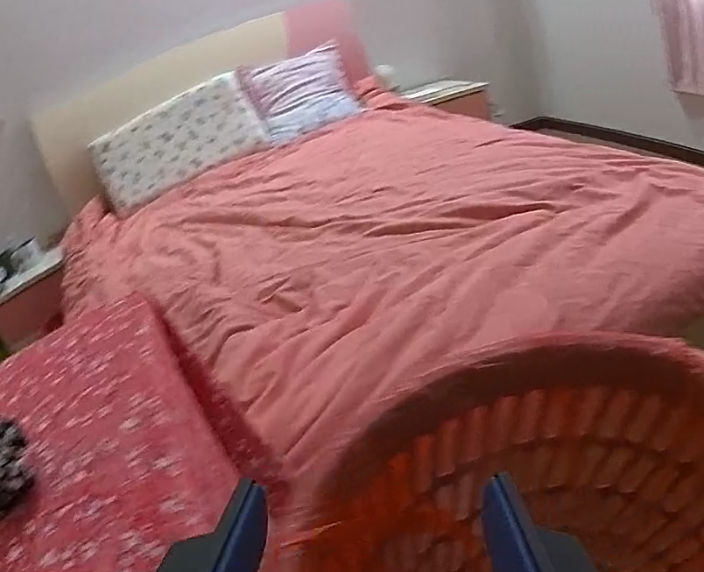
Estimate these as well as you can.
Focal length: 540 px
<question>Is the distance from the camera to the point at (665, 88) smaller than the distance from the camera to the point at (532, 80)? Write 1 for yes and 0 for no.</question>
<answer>1</answer>
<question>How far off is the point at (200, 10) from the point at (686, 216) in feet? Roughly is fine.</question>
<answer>7</answer>
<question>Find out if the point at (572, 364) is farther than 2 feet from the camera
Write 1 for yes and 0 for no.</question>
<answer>0</answer>
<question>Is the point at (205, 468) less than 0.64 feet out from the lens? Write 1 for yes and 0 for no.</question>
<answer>0</answer>
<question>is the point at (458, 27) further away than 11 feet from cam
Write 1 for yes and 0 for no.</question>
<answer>0</answer>
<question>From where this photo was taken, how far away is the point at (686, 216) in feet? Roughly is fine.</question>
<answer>3</answer>
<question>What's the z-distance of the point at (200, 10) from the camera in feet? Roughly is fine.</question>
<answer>7</answer>
